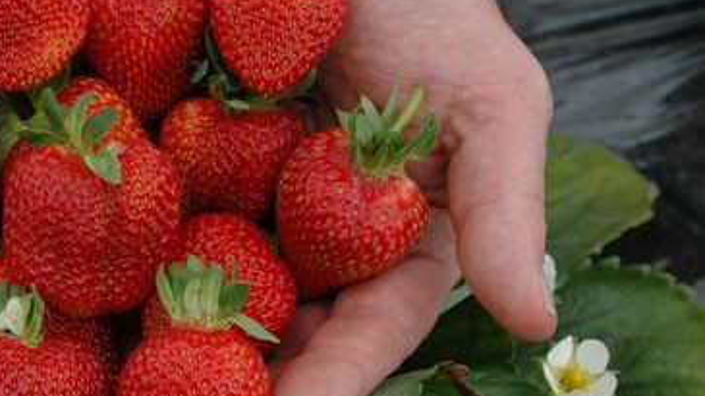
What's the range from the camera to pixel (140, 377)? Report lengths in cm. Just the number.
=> 46.0
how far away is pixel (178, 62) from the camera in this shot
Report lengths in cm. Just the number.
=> 52.2
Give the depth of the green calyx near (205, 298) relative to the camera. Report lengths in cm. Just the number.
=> 46.1
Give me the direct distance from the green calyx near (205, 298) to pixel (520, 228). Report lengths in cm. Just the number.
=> 7.5
